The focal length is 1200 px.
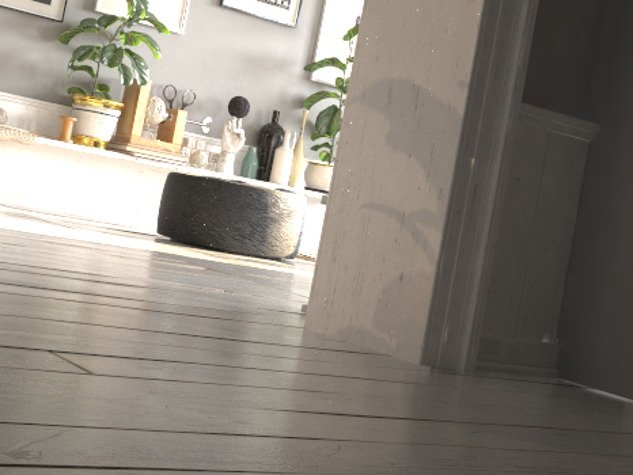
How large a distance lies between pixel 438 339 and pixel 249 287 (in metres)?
1.36

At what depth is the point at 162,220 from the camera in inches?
232

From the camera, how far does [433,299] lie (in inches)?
100

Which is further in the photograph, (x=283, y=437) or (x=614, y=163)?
(x=614, y=163)

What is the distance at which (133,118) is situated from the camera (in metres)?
6.71

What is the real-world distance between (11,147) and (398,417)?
5144 millimetres

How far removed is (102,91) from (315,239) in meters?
1.91

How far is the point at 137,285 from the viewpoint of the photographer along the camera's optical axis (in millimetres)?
3139

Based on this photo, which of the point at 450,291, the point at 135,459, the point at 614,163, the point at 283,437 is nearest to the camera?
the point at 135,459

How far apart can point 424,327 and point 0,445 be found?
4.82ft

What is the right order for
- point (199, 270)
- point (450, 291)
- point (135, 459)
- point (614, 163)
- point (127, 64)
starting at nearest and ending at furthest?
point (135, 459) < point (450, 291) < point (614, 163) < point (199, 270) < point (127, 64)

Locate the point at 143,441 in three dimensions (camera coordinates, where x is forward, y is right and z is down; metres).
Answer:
(1.31, -0.19, 0.22)

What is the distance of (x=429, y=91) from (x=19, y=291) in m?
0.97

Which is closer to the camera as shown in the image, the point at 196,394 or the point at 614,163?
the point at 196,394

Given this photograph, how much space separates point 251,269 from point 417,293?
7.56 feet

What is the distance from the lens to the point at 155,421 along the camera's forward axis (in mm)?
1435

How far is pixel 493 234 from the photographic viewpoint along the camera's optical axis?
2586 mm

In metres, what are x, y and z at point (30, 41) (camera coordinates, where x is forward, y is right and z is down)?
(6.55, -1.58, -1.08)

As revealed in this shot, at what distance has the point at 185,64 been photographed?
23.4ft

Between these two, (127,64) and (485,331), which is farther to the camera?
(127,64)

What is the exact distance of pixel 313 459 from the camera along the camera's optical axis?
4.59 ft

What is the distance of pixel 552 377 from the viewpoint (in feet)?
9.21

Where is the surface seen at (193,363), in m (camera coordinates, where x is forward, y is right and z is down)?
(1.96, -0.20, 0.20)
